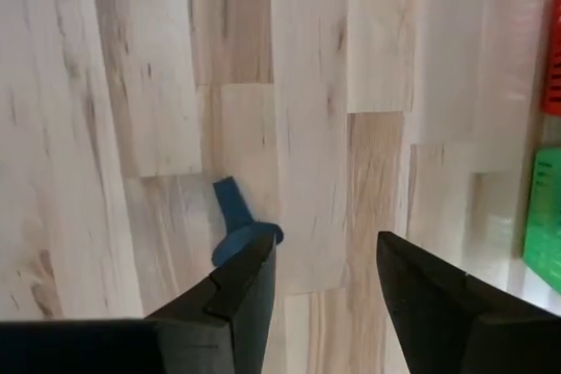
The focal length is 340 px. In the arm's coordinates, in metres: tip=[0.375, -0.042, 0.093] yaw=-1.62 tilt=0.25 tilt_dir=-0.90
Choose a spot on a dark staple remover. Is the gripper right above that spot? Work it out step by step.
Dark staple remover: pixel (239, 222)
Spot straight below the gripper: (284, 185)
Offset right in the image ≈ -0.028 m
Offset up in the image ≈ -0.014 m
Image right, in the arm's axes = (cos(yaw), sin(yaw)) = (cos(-1.62), sin(-1.62)) = (-0.049, -0.999)
Image up, in the arm's axes = (-sin(yaw), cos(yaw)) = (0.999, -0.049)
Move = offset right × image right + offset up × image up = -0.028 × (-0.049, -0.999) + (-0.014) × (0.999, -0.049) = (-0.013, 0.029) m
Target = tip + move = (0.375, -0.042) + (-0.013, 0.029) = (0.362, -0.013) m
Distance to move = √((-0.013)² + 0.029²) = 0.032 m
Lined up (within 0.02 m)? 0.032 ≥ 0.02, so no
